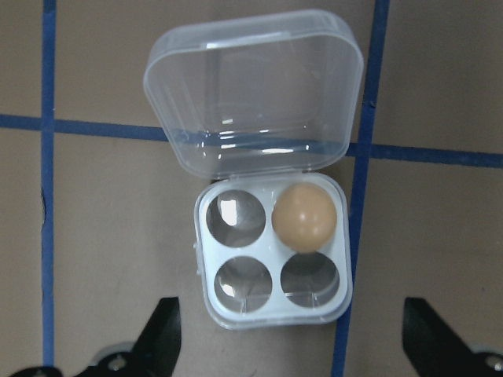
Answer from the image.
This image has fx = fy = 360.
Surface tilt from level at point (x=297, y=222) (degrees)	13
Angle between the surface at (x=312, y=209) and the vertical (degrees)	55
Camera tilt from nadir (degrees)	9
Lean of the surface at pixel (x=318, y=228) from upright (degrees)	67
